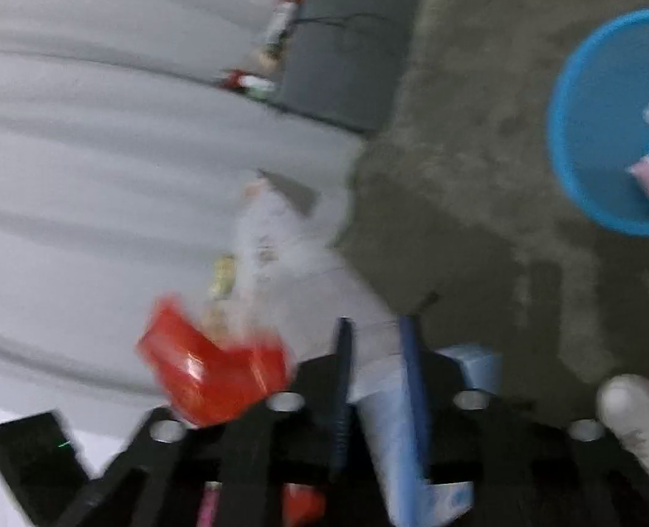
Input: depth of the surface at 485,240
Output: 740 mm.
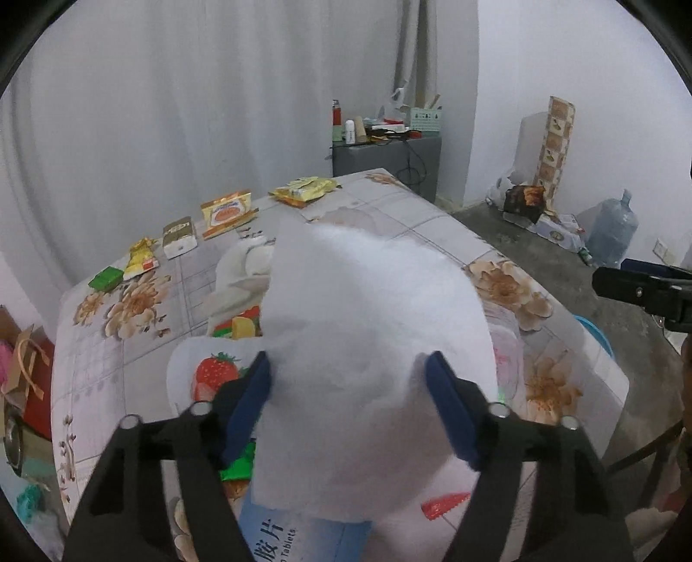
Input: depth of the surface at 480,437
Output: 62 mm.
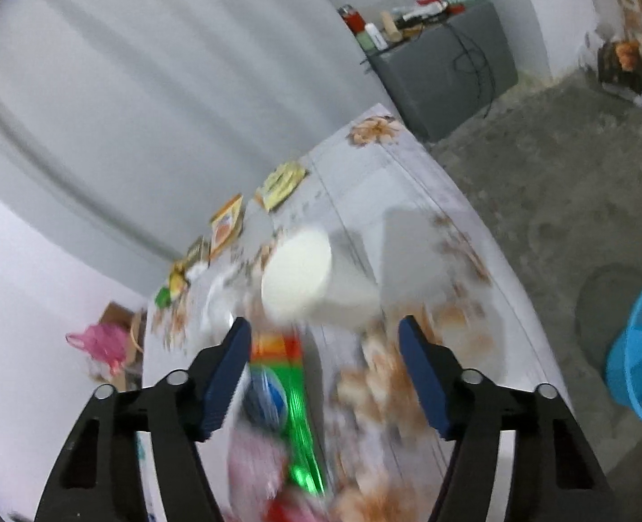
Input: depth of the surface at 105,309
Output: 1070 mm.
